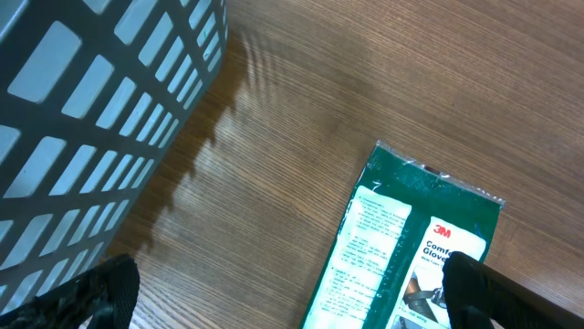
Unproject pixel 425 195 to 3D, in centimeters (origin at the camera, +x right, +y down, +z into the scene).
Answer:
(12.3, 2.8, 27.5)

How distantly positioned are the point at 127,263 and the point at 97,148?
0.09 m

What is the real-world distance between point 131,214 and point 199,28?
0.599ft

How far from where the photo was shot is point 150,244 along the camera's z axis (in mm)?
271

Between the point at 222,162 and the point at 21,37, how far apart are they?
203 millimetres

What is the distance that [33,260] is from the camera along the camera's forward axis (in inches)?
5.79

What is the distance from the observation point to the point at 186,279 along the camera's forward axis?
0.27m

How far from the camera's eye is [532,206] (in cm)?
28.8

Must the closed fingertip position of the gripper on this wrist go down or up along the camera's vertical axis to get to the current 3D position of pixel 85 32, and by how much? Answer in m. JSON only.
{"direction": "up", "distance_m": 0.080}

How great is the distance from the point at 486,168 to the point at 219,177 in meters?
0.26

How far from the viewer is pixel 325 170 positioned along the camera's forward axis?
28.5cm

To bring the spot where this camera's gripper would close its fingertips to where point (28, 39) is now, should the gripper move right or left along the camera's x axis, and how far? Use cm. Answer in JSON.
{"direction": "left", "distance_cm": 7.5}

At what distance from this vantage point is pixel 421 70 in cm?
30.0

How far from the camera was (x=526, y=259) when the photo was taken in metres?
0.28

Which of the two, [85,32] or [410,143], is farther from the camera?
[410,143]

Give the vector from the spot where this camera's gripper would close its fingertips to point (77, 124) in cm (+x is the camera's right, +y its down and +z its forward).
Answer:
(-8.9, -5.1, 2.7)

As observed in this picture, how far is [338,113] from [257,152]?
8.8 centimetres

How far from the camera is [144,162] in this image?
0.21 m

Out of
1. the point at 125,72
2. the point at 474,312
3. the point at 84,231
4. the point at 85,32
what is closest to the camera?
the point at 474,312

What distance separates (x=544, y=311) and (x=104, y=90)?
16.2 centimetres

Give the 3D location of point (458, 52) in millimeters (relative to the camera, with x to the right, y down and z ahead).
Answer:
(171, -117, 304)

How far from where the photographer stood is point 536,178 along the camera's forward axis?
292 millimetres

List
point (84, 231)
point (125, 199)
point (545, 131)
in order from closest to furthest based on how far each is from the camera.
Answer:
point (84, 231) < point (125, 199) < point (545, 131)

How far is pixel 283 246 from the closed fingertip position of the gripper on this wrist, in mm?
185

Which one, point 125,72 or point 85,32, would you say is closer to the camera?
point 85,32

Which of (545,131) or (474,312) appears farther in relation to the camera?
(545,131)

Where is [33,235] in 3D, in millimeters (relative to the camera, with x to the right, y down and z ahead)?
(-119, 32, 134)
